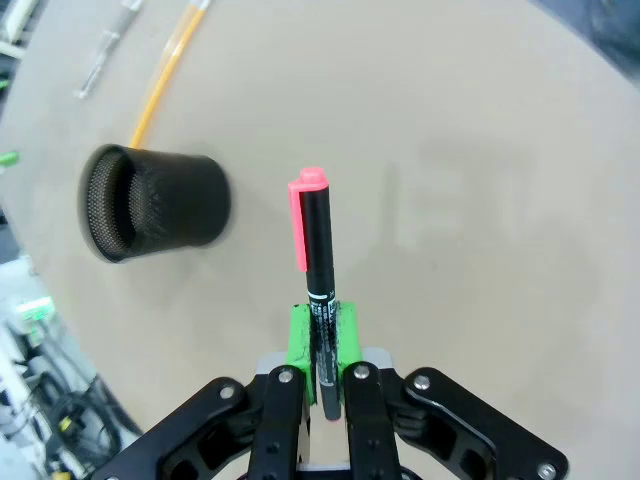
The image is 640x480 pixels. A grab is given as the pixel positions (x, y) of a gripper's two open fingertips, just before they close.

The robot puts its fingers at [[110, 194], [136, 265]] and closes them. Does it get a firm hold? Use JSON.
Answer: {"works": false, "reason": "finger_hits_object"}

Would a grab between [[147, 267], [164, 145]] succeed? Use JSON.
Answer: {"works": true}

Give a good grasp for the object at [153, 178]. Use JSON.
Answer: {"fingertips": [[132, 145], [150, 261]]}

